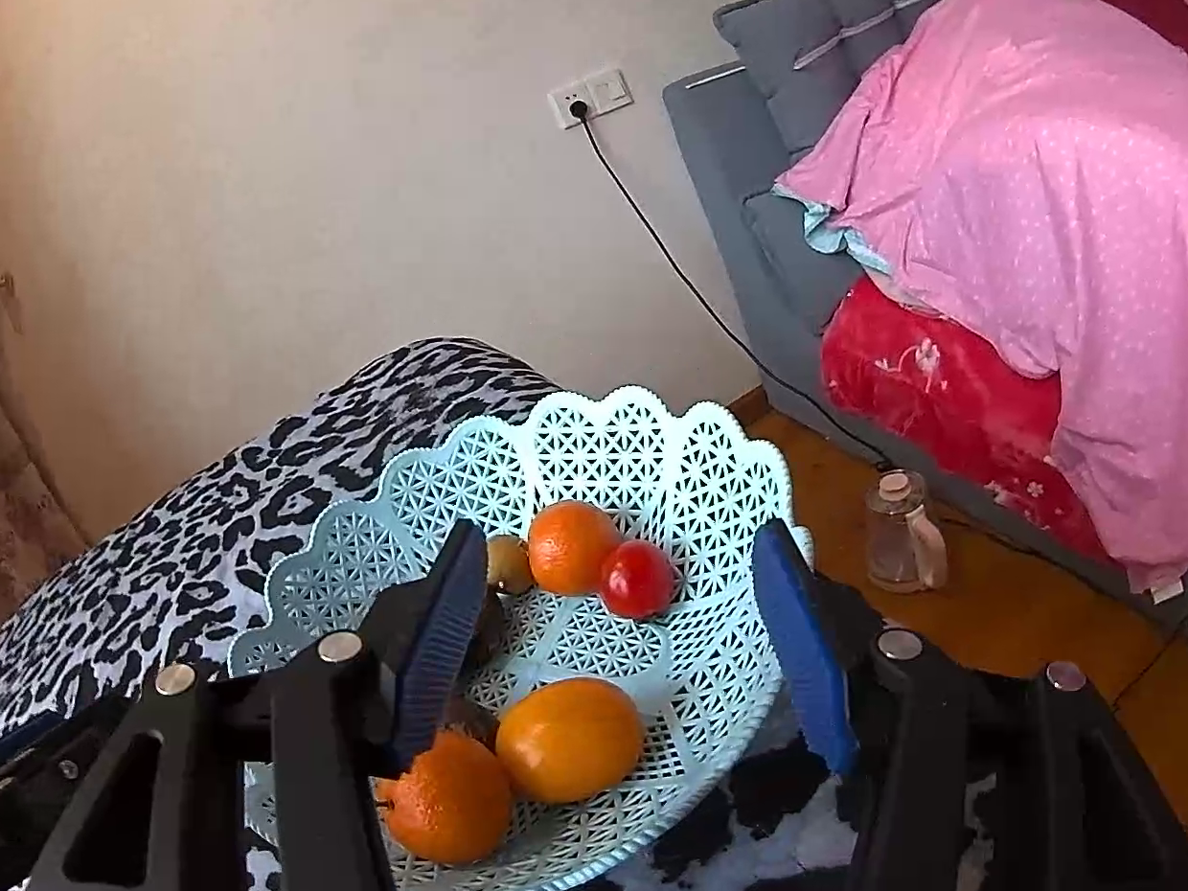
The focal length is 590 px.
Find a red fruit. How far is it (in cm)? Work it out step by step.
Location: (638, 579)
Endpoints: (604, 562), (671, 602)
Size in pixels = √((671 - 604)² + (602 - 562)²) = 78 px
Real size ≈ 2.8 cm
Depth = focal length × real size / size in pixels = 590 × 2.8 / 78 = 21.2 cm
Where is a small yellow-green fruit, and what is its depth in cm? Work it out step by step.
Location: (509, 562)
Endpoints: (510, 534), (512, 594)
Size in pixels = √((512 - 510)² + (594 - 534)²) = 60 px
Real size ≈ 2.5 cm
Depth = focal length × real size / size in pixels = 590 × 2.5 / 60 = 24.6 cm
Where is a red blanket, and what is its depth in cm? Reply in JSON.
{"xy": [938, 390], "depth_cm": 89.4}
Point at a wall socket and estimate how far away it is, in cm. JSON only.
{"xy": [588, 98], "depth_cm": 119.0}
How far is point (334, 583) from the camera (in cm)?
23.0
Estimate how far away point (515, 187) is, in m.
1.184
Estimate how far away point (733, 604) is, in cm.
18.2
